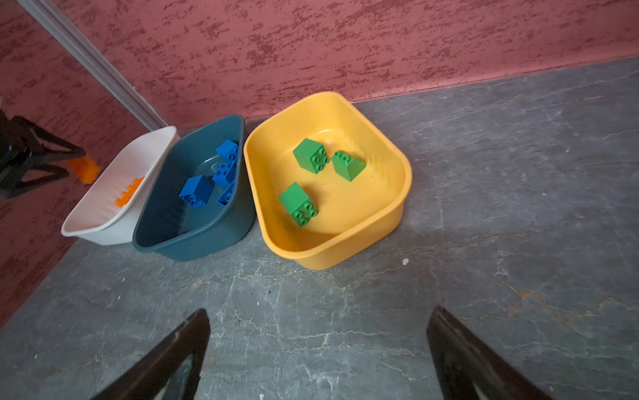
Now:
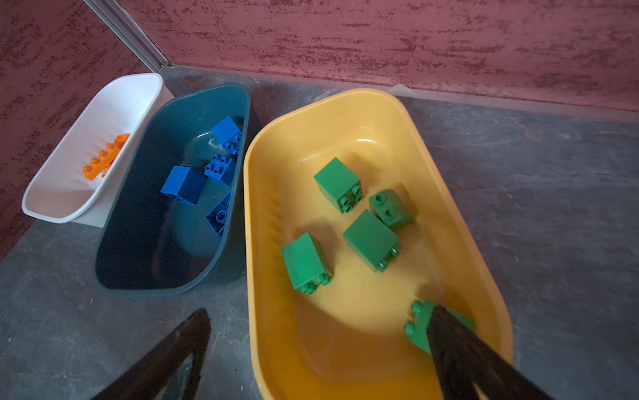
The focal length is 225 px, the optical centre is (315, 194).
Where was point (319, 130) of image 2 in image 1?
[293, 127]
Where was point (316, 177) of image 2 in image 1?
[294, 151]
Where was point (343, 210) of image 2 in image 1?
[317, 170]
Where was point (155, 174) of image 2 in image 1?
[174, 187]
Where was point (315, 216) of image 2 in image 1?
[298, 181]
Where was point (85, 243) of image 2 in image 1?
[109, 261]
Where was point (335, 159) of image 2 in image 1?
[306, 138]
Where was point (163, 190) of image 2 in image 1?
[181, 194]
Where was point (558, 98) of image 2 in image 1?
[439, 83]
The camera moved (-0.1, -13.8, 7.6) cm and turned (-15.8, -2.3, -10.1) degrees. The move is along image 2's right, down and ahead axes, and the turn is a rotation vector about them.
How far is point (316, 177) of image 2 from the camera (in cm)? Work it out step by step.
Match in image 1: (294, 151)
Lens distortion: small
Without the rotation = (294, 151) rotated by (15.8, 2.3, 10.1) degrees = (316, 79)
Shift in y = 79 - 177 = -98 px
Pixels from centre = 79 - 194 = -115 px
Depth = (focal length * move down - pixels from centre * move ahead) / shift = (225 * (-13.8) - (-115) * 7.6) / (-98) = (-3105 - (-874)) / (-98) = -2231 / (-98) = 22.8 cm
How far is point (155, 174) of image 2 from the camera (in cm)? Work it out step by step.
Match in image 1: (174, 187)
Lens distortion: small
Without the rotation = (174, 187) rotated by (15.8, 2.3, 10.1) degrees = (187, 98)
Shift in y = 98 - 174 = -76 px
Pixels from centre = 98 - 194 = -96 px
Depth = (focal length * move down - pixels from centre * move ahead) / shift = (225 * (-13.8) - (-96) * 7.6) / (-76) = (-3105 - (-729.6)) / (-76) = -2375.4 / (-76) = 31.3 cm
